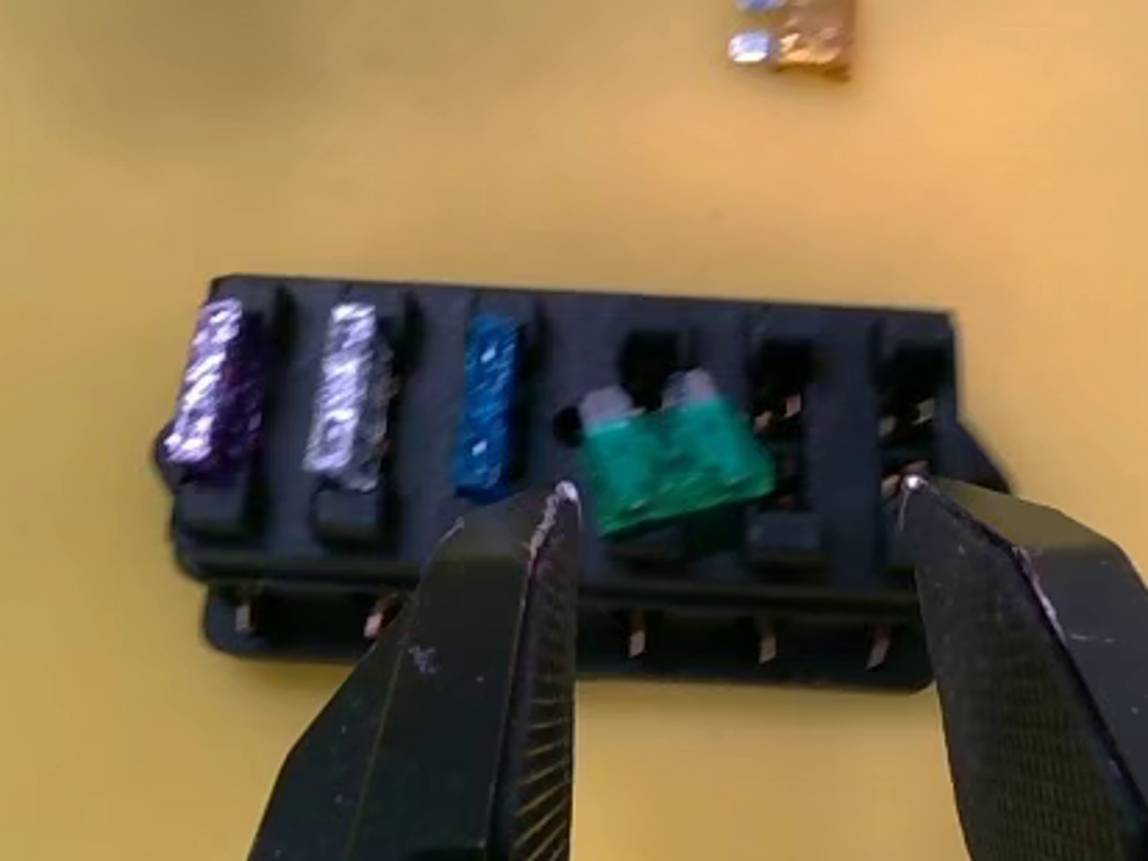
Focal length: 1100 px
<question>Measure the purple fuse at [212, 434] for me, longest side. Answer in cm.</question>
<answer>2.0 centimetres.</answer>
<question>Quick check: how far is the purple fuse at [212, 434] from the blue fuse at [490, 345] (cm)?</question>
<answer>3.1 centimetres.</answer>
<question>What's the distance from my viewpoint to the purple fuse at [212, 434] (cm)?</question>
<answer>11.8 centimetres.</answer>
